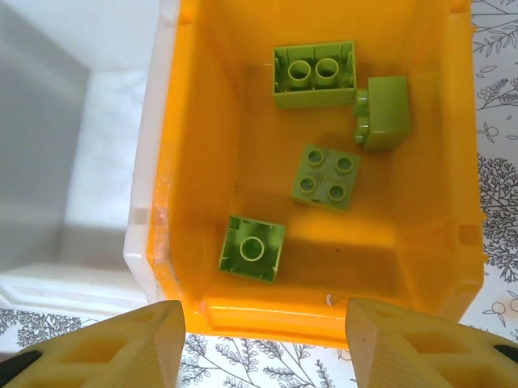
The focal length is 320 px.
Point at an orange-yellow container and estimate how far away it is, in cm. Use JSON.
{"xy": [403, 248], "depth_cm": 16.3}
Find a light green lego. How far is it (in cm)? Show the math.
Location: (313, 74)
Edges: (273, 78), (356, 73)
Apparent span = √((356 - 273)² + (78 - 73)²) = 83 px
Physical span ≈ 4.7 cm
Depth = focal length × physical span / apparent span = 320 × 4.7 / 83 = 18.1 cm
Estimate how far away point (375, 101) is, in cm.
16.2
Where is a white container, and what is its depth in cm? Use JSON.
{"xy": [69, 52], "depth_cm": 21.4}
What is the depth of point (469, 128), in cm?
11.2
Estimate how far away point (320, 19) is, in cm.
16.8
